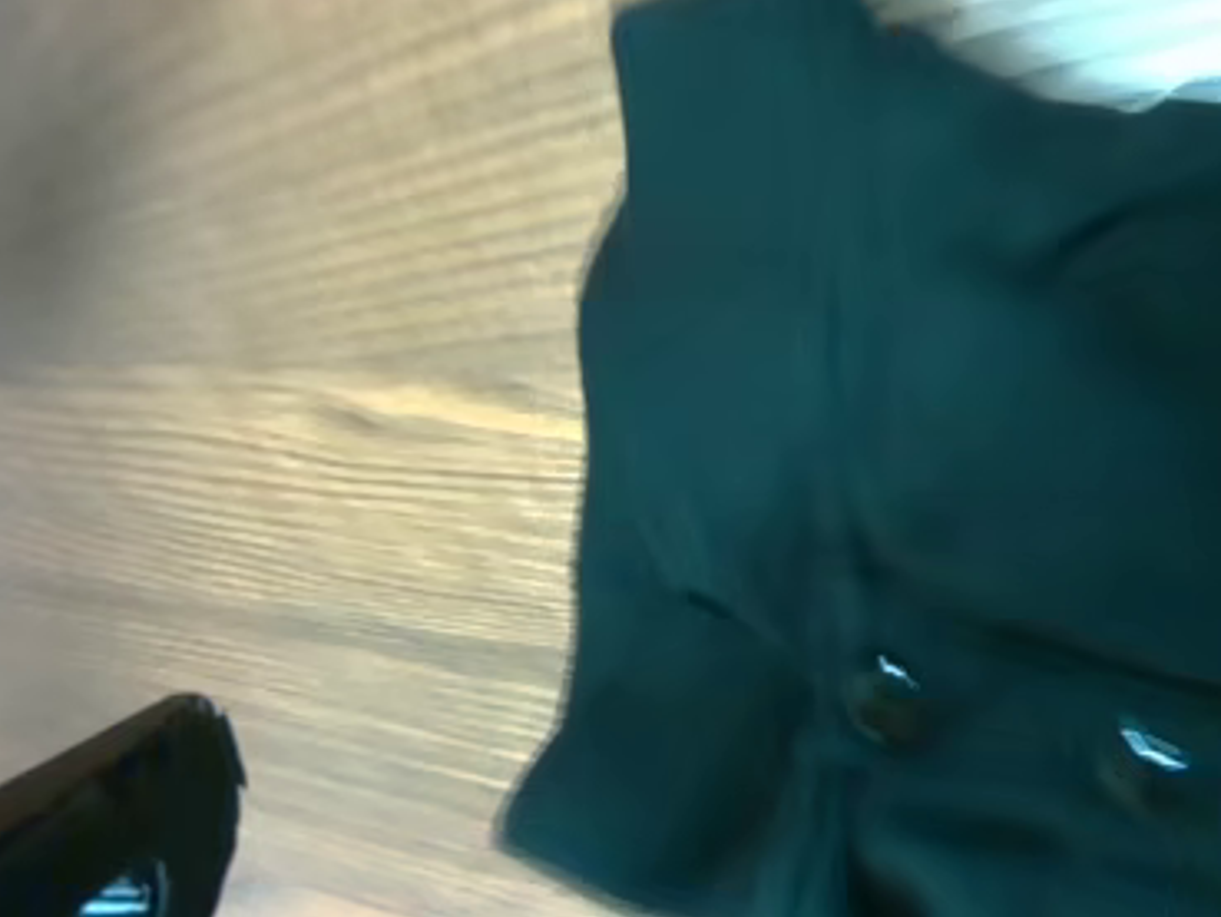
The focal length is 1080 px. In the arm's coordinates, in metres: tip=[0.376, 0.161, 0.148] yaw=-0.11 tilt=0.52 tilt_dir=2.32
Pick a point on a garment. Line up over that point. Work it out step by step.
Garment: at (1024, 349)
Going straight down, the gripper lands at: (939, 543)
Error right in the image ≈ 0.013 m
Error up in the image ≈ 0.031 m
Image right, in the arm's axes = (cos(yaw), sin(yaw)) = (cos(-0.11), sin(-0.11)) = (0.994, -0.110)
Image up, in the arm's axes = (-sin(yaw), cos(yaw)) = (0.110, 0.994)
Move = error right * image right + error up * image up = 0.013 * (0.994, -0.110) + 0.031 * (0.110, 0.994) = (0.016, 0.029) m
Goal = tip + move = (0.376, 0.161) + (0.016, 0.029) = (0.392, 0.190) m
Length of the move = sqrt(0.016^2 + 0.029^2) = 0.033 m
Lined up before moving (within 0.02 m)? 0.033 >= 0.02, so no
